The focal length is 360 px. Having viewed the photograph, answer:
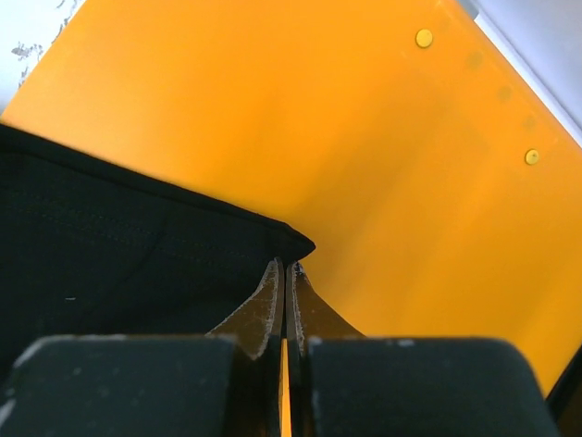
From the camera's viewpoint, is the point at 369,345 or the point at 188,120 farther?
the point at 188,120

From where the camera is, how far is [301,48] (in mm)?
156

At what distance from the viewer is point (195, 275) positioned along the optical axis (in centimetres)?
16.0

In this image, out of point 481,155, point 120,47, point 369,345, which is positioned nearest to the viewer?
point 369,345

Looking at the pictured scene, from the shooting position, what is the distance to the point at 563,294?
21.0 cm

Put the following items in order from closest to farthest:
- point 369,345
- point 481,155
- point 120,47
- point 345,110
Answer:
point 369,345, point 120,47, point 345,110, point 481,155

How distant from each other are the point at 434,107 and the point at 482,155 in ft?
0.122

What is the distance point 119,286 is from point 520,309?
21.1 centimetres

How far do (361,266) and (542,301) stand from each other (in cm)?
11.8

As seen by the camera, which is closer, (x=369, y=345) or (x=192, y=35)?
(x=369, y=345)

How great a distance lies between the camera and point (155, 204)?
153 mm

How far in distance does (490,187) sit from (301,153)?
10.5 centimetres

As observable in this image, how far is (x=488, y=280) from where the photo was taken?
196 mm

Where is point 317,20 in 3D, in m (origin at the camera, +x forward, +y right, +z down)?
(0.157, 0.012, -0.086)

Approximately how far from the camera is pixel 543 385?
21.6 cm

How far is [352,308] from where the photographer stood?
7.03 inches

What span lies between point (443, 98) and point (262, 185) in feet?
0.328

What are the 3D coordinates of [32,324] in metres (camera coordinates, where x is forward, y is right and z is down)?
(0.146, -0.106, 0.043)

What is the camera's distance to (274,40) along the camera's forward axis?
0.501 ft

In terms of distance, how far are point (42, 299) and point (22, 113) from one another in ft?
0.241

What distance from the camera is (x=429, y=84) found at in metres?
0.175

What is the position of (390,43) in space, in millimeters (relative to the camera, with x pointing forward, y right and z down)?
(167, 46, -81)
